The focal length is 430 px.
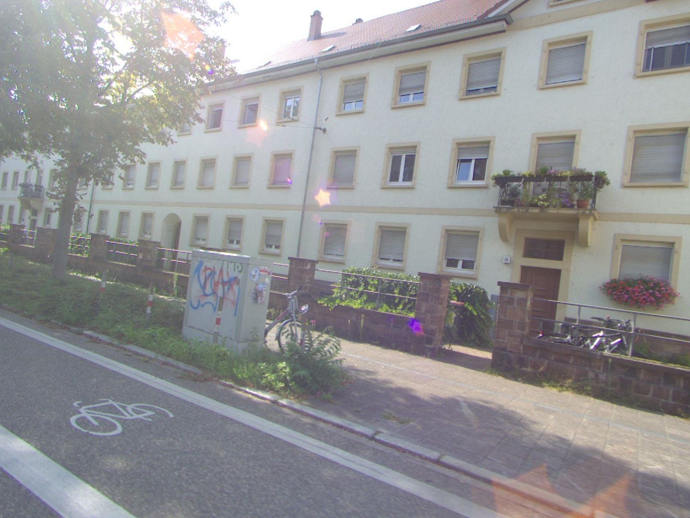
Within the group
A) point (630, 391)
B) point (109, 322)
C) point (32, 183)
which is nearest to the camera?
point (630, 391)

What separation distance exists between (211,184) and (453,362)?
18195 mm

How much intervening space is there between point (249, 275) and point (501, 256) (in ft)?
32.5

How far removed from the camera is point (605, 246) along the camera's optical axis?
12.1 meters

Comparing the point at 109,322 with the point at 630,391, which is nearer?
the point at 630,391

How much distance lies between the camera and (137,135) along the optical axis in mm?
10458

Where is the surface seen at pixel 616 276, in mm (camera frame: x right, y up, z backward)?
(7667, -469, -11875)

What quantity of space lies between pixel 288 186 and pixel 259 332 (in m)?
13.7

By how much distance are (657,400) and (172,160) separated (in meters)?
25.1

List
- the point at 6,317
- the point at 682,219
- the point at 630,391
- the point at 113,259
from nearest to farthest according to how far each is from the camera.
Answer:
the point at 630,391 < the point at 6,317 < the point at 682,219 < the point at 113,259

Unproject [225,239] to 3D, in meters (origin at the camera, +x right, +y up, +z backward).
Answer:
(-6.06, 0.92, -21.84)

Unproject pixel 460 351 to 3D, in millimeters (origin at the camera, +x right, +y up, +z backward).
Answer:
(2719, -2095, -9910)

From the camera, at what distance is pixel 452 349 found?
30.2ft

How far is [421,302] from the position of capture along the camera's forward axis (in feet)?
28.5

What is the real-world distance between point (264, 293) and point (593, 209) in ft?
34.2

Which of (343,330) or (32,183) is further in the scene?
(32,183)

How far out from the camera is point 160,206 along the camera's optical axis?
25.4 m

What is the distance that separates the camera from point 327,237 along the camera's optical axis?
18127 millimetres

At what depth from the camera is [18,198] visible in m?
38.5

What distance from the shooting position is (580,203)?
12.0 metres

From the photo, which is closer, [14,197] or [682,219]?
[682,219]

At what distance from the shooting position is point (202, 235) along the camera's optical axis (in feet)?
75.8

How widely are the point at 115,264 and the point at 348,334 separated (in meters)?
10.7
